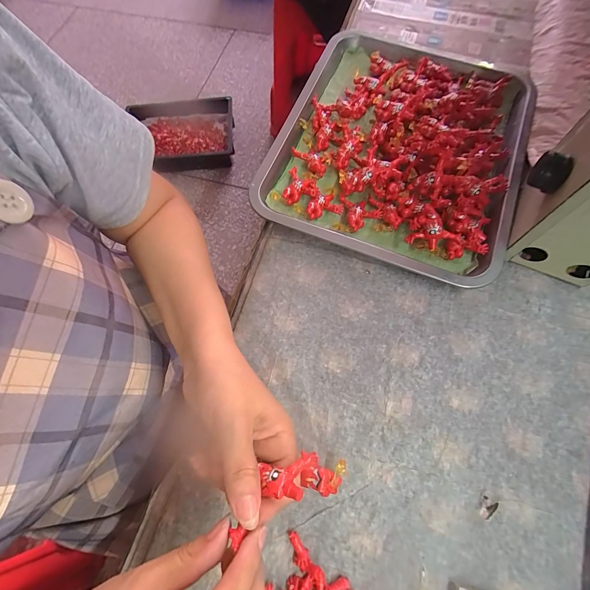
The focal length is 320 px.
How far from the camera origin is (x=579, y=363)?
11.41 inches

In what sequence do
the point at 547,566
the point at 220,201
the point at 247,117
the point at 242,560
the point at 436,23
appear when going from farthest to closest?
the point at 247,117 → the point at 220,201 → the point at 436,23 → the point at 547,566 → the point at 242,560

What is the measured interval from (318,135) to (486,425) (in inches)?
13.33

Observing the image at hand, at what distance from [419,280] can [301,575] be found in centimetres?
26.8

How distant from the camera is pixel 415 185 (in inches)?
13.04

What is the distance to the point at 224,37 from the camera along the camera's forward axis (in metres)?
1.71

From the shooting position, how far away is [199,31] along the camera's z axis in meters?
1.73

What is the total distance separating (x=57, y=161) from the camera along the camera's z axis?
7.73 inches

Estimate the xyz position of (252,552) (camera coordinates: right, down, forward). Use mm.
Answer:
(-22, 135, 169)

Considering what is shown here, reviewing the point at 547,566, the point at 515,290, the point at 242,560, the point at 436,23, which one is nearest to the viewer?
the point at 242,560

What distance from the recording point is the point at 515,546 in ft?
0.80

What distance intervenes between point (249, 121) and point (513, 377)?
1.48 m

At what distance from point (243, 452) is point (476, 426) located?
0.20m

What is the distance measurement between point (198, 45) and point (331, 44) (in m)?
1.64

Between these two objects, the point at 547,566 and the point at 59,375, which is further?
the point at 547,566

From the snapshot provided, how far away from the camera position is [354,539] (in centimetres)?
24.9

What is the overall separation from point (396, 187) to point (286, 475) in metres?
0.29

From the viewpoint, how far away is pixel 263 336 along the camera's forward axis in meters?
0.31

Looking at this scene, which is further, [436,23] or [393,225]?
[436,23]

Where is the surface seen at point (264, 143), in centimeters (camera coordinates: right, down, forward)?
(-12.8, -63.6, 134.7)

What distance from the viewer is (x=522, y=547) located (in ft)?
0.80

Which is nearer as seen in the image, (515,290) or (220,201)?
(515,290)

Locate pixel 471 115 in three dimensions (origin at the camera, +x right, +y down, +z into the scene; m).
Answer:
(0.201, -0.205, 0.367)
